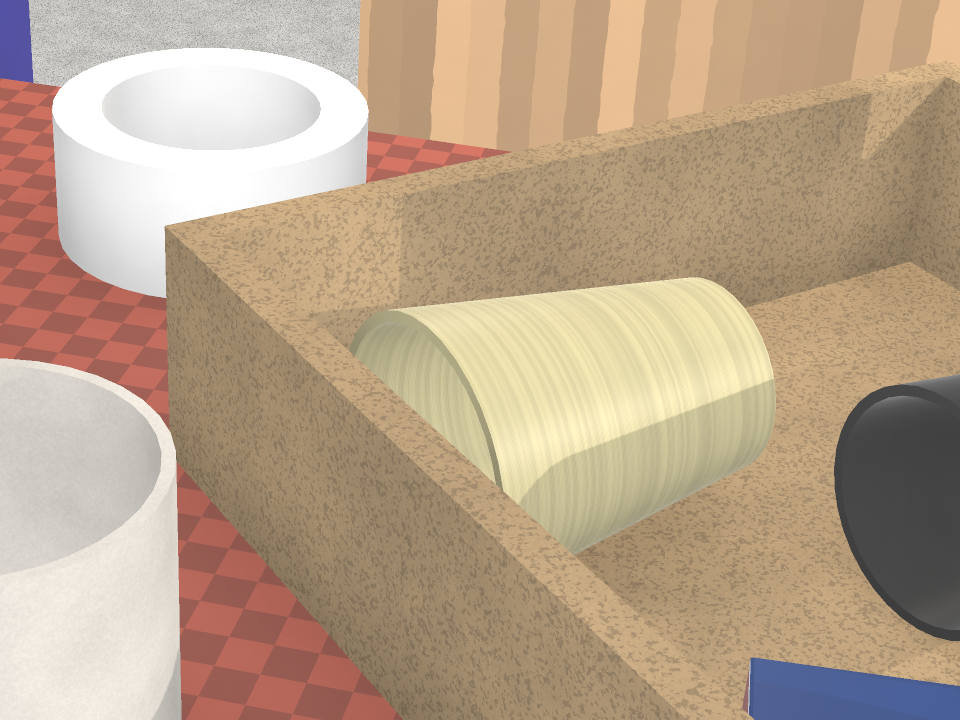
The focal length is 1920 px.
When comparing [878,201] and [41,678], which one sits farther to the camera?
[878,201]

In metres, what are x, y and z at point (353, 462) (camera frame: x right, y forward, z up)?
(-0.030, 0.461, -0.025)

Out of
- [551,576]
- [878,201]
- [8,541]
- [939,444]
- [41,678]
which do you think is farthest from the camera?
[878,201]

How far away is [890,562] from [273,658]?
16.9 centimetres

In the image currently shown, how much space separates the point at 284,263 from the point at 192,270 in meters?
0.033

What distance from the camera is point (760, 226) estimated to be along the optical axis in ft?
2.117

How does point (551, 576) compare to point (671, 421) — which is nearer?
point (551, 576)

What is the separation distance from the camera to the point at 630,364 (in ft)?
1.605

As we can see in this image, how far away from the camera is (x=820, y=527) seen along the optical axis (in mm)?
548

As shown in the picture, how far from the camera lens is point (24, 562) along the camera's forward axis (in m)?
0.451

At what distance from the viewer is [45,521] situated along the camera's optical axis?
0.444m

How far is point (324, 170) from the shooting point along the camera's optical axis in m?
0.644

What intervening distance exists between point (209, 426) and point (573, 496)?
115 mm

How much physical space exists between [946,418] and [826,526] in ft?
0.155

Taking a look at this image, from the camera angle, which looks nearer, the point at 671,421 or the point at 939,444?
the point at 671,421

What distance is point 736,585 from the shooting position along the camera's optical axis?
522 mm

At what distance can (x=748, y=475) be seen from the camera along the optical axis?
56.9cm

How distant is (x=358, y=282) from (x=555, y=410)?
110mm

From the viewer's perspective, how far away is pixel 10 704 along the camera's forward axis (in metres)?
0.371

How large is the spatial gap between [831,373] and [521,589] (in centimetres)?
24.7

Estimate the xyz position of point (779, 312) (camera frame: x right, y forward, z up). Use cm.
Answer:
(10.3, 65.9, 1.6)

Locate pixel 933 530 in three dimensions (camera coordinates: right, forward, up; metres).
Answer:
(0.126, 0.531, -0.047)

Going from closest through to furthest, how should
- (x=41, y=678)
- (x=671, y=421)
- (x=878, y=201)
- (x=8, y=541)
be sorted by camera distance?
(x=41, y=678) → (x=8, y=541) → (x=671, y=421) → (x=878, y=201)
